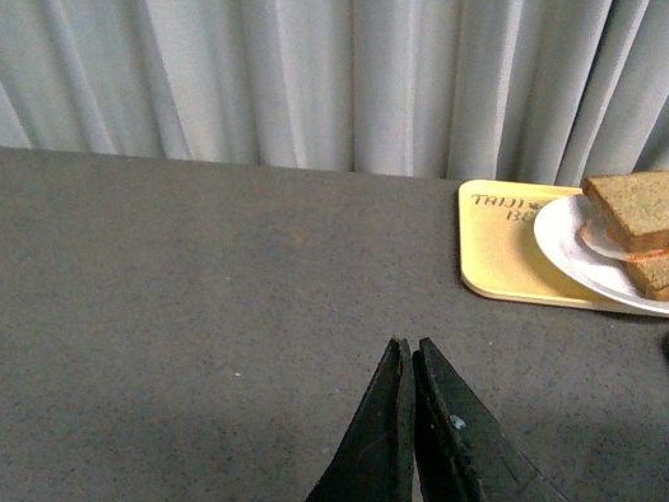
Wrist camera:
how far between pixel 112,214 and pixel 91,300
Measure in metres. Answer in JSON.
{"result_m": 0.168}
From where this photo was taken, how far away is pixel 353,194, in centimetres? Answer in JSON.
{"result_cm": 65.5}
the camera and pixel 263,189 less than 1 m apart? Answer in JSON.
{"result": true}
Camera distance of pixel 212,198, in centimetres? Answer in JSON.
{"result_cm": 65.4}
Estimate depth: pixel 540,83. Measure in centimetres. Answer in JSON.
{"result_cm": 60.8}
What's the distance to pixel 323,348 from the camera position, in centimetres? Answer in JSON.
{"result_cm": 42.3}
